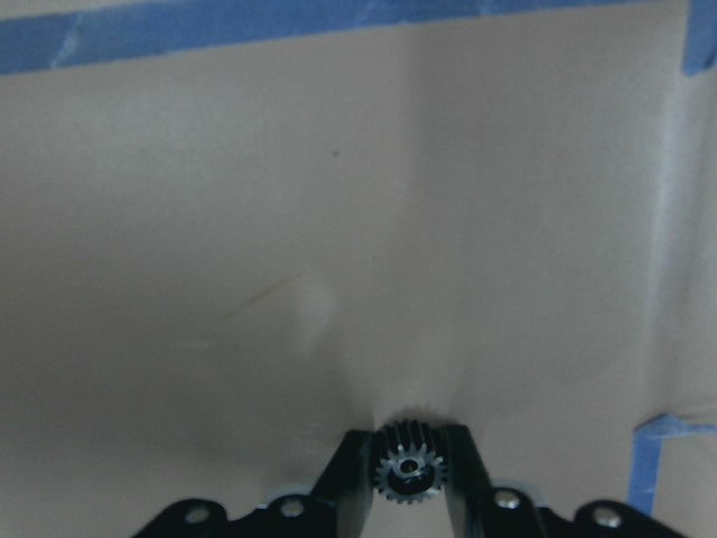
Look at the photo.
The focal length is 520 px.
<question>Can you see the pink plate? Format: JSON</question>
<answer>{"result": false}</answer>
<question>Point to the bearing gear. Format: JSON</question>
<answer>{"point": [410, 462]}</answer>
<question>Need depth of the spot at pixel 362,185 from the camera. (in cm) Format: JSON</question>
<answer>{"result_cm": 12.4}</answer>
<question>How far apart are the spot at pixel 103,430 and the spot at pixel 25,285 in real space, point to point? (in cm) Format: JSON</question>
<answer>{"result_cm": 4.4}</answer>
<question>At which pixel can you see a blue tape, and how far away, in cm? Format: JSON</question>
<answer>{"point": [670, 430], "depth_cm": 16.5}</answer>
